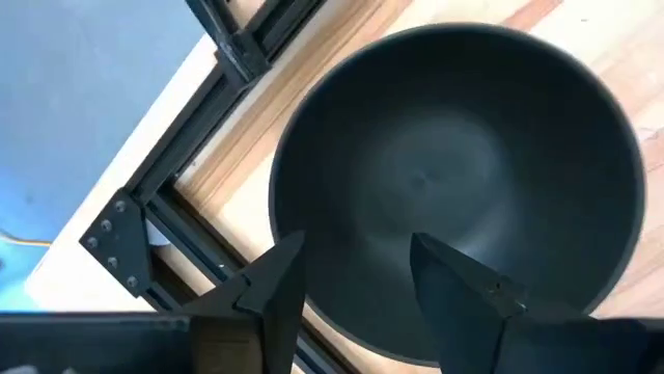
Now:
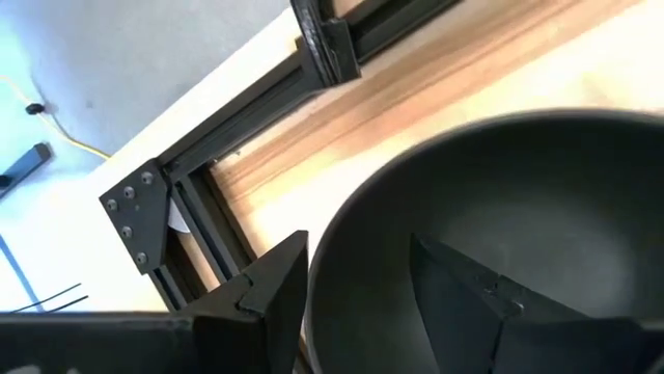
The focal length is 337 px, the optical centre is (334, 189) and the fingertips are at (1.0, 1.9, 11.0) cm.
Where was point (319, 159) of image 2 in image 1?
[260, 147]
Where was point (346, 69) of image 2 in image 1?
[258, 64]
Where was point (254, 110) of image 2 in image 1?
[196, 120]
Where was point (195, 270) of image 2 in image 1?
[180, 277]
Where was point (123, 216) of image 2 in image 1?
[106, 249]
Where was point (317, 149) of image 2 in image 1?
[257, 139]
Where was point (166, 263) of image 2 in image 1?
[156, 279]
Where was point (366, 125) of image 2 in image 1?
[290, 107]
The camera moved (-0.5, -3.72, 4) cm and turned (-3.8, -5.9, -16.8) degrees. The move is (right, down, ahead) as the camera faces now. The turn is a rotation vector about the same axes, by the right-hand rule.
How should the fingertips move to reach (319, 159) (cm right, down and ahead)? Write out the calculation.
Same point in image 1: (260, 147)
Lens distortion: small
Without the rotation = (260, 147) rotated by (3.8, 5.9, 16.8) degrees = (313, 111)
Shift in y = 111 - 159 = -48 px
Pixels from centre = 111 - 189 = -78 px
Depth = (focal length * move down - pixels from centre * move ahead) / shift = (337 * (-3.72) - (-78) * 4) / (-48) = (-1253.64 - (-312)) / (-48) = -941.64 / (-48) = 19.6 cm
Right of the camera = (x - centre x) * depth / focal length = (319 - 334) * 19.6 / 337 = -0.9 cm
Down from the camera = (y - centre y) * depth / focal length = (159 - 189) * 19.6 / 337 = -1.7 cm
From the fingertips = (right, down, depth) - fingertips = (-0.9, -1.7, 19.6) - (1.0, 1.9, 11.0) = (-1.9, -3.6, 8.6) cm
Between the fingers? no
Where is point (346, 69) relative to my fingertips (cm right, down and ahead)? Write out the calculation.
Same point in image 1: (258, 64)
Lens distortion: small
Without the rotation = (258, 64) rotated by (3.8, 5.9, 16.8) degrees = (335, 28)
Shift in y = 28 - 69 = -41 px
Pixels from centre = 28 - 189 = -161 px
Depth = (focal length * move down - pixels from centre * move ahead) / shift = (337 * (-3.72) - (-161) * 4) / (-41) = (-1253.64 - (-644)) / (-41) = -609.64 / (-41) = 14.9 cm
Right of the camera = (x - centre x) * depth / focal length = (346 - 334) * 14.9 / 337 = 0.5 cm
Down from the camera = (y - centre y) * depth / focal length = (69 - 189) * 14.9 / 337 = -5.3 cm
From the fingertips = (right, down, depth) - fingertips = (0.5, -5.3, 14.9) - (1.0, 1.9, 11.0) = (-0.5, -7.2, 3.9) cm
Between the fingers? no
